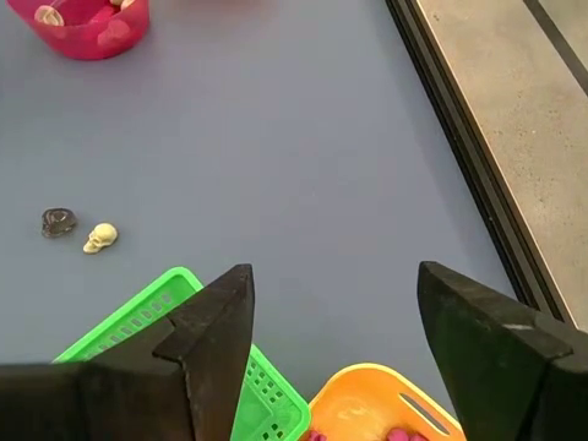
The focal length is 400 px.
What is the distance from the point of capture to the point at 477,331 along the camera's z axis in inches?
3.04

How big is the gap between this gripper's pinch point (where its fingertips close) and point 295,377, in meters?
0.17

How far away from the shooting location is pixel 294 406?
206mm

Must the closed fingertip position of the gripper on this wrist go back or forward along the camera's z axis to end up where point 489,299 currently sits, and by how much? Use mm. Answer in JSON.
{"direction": "back", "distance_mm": 28}

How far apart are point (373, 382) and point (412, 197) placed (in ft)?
0.50

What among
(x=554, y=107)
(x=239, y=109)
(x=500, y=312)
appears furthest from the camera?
(x=554, y=107)

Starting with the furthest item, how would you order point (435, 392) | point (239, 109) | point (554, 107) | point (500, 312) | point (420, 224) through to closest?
point (554, 107) → point (239, 109) → point (420, 224) → point (435, 392) → point (500, 312)

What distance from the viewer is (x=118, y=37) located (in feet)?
1.14

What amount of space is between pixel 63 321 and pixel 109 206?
87mm

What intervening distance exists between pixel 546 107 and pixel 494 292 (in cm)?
164.6

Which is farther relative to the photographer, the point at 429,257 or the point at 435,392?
the point at 429,257

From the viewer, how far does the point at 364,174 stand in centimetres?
32.8

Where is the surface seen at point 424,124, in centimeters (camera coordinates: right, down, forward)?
(11.6, -8.5, 35.3)

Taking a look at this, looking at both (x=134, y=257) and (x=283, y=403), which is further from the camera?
(x=134, y=257)

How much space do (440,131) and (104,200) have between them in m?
0.28

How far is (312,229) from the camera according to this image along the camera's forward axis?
0.30 metres

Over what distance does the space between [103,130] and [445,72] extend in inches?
11.94

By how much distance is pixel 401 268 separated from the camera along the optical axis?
29.6cm

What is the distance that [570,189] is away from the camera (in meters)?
1.28

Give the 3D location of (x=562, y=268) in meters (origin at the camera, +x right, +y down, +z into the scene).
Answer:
(0.794, 0.143, 1.168)

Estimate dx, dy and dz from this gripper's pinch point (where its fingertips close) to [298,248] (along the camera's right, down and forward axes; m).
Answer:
(-0.008, 0.002, 0.189)

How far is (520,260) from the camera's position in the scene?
290 millimetres

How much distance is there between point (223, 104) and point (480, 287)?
0.30 metres

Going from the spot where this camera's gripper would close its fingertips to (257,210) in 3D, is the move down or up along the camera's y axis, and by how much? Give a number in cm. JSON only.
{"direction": "up", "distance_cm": 2.6}

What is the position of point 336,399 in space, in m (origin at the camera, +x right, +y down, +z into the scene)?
(0.026, 0.112, 0.250)

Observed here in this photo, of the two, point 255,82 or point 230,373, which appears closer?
point 230,373

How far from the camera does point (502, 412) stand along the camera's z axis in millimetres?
71
